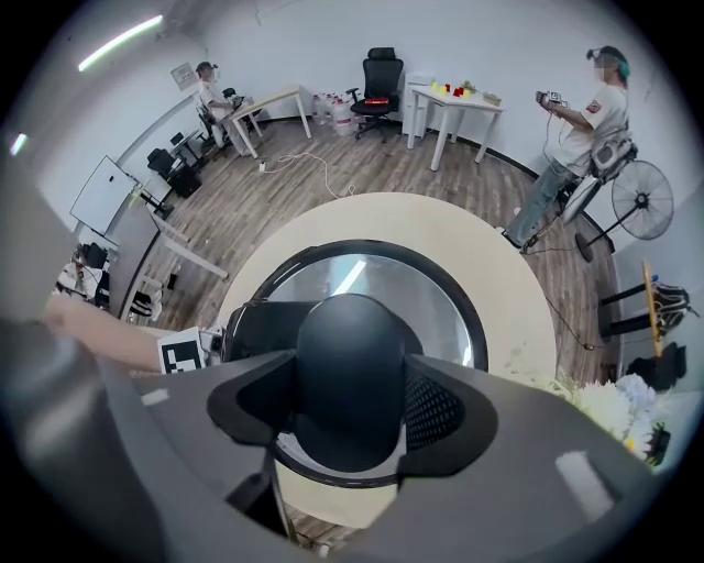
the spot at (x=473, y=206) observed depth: 1328 millimeters
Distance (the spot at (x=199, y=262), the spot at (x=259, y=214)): 804 millimeters
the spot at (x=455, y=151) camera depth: 1667 millimeters
